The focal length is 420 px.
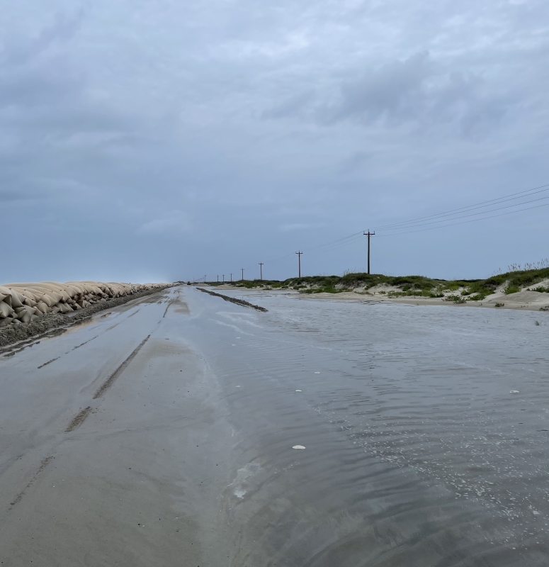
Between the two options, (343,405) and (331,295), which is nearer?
(343,405)

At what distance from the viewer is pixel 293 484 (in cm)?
282

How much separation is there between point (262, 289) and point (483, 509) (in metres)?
61.2

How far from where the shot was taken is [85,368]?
21.6 ft

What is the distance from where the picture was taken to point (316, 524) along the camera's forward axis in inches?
92.6

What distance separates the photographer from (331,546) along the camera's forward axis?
2152 millimetres

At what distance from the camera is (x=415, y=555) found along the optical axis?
209 centimetres

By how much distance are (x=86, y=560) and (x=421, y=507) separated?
1838mm

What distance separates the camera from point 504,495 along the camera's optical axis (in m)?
2.60

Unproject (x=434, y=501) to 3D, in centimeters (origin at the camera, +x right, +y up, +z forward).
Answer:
(97, -132, 256)

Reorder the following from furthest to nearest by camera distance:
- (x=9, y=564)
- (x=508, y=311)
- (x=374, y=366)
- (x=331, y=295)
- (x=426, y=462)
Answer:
(x=331, y=295) → (x=508, y=311) → (x=374, y=366) → (x=426, y=462) → (x=9, y=564)

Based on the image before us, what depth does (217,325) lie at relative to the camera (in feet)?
42.3

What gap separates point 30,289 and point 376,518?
17114 mm

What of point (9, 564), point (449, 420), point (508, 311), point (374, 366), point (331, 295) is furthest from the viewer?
point (331, 295)

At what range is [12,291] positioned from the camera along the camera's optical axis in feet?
43.2

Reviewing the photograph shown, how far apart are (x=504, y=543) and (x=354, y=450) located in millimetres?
1306

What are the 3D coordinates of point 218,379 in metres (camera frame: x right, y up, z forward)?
(-0.79, -1.36, 5.96)

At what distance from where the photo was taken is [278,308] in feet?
64.8

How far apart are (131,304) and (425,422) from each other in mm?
23187

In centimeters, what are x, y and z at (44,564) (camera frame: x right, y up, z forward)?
(-111, -136, 204)

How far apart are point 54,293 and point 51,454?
1613 cm

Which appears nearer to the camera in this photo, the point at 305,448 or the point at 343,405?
the point at 305,448
